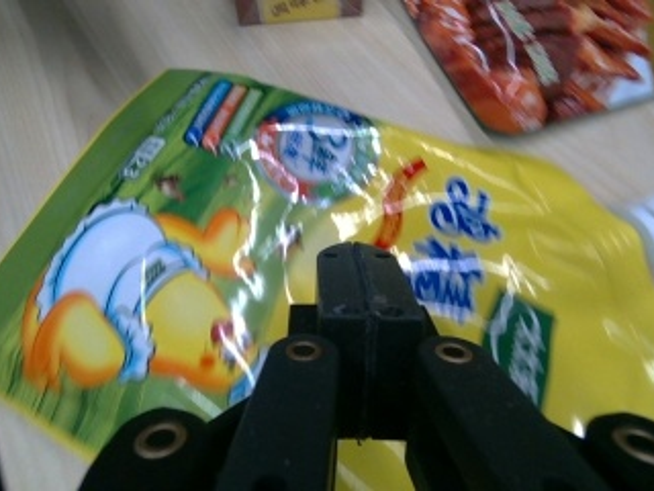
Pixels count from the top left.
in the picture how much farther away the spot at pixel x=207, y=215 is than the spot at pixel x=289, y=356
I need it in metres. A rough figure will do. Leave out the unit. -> 0.07
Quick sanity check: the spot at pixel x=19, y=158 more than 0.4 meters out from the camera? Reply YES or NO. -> NO
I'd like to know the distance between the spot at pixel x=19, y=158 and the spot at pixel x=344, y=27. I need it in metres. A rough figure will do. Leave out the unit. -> 0.15
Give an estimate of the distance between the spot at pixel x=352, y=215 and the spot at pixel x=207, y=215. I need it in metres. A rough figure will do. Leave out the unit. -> 0.05
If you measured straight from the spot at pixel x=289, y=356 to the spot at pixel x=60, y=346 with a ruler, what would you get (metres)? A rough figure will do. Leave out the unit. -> 0.09
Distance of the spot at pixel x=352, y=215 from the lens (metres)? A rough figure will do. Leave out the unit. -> 0.14
